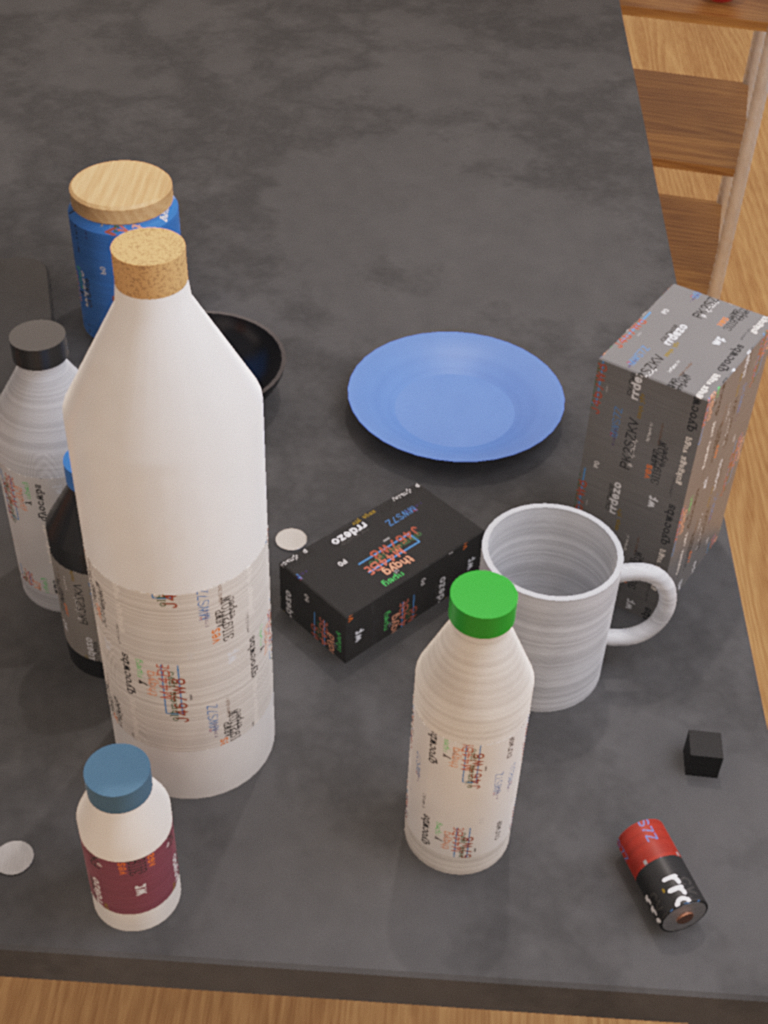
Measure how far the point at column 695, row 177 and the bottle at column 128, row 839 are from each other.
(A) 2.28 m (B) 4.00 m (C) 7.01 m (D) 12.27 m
A
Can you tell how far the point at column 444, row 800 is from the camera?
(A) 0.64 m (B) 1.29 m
A
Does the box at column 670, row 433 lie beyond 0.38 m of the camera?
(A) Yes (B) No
A
